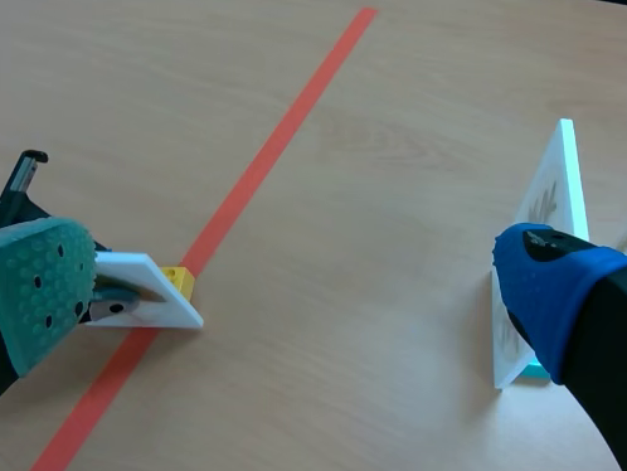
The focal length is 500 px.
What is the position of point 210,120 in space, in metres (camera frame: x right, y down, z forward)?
(-0.099, -0.111, 0.480)

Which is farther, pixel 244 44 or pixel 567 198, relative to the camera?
pixel 244 44

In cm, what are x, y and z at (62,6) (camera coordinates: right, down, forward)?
(-31.3, -28.5, 62.2)

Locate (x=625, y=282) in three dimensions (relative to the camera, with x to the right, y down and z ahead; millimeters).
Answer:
(50, 8, 76)

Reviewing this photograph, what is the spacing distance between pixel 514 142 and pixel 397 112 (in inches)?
4.34

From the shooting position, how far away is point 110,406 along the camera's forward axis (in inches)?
13.27

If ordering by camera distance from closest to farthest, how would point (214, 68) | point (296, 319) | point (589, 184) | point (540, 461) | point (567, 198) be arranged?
1. point (567, 198)
2. point (540, 461)
3. point (296, 319)
4. point (589, 184)
5. point (214, 68)

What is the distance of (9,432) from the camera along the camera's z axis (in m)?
0.335

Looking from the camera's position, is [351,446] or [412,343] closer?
[351,446]

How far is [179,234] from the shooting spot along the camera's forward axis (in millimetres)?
410

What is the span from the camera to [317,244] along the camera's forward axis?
1.278 feet

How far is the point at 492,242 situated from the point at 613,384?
1.016 feet

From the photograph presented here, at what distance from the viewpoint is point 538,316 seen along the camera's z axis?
0.095m

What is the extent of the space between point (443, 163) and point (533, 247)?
1.112 feet

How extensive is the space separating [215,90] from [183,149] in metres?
0.082

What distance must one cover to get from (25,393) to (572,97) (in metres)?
0.513

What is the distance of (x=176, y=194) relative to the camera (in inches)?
17.06

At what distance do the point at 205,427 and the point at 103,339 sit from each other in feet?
0.343

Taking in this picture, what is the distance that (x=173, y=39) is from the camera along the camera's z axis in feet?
1.836

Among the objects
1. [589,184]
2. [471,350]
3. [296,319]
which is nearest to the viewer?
[471,350]

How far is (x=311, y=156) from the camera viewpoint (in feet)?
1.446

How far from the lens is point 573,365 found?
8.9 centimetres

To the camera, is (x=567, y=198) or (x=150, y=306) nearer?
(x=567, y=198)
